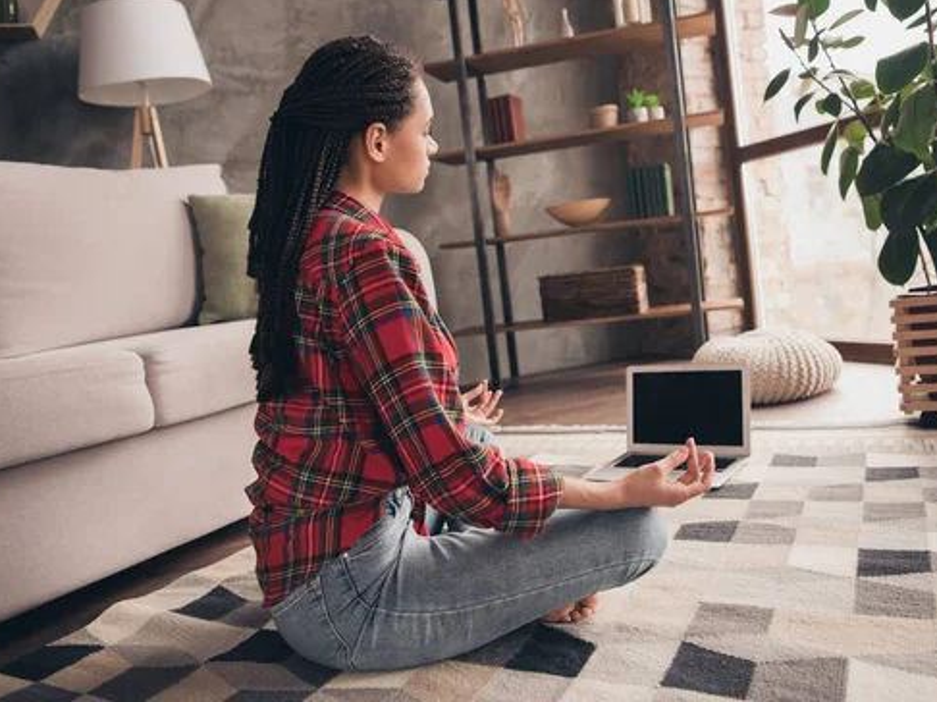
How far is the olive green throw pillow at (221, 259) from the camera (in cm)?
241.4
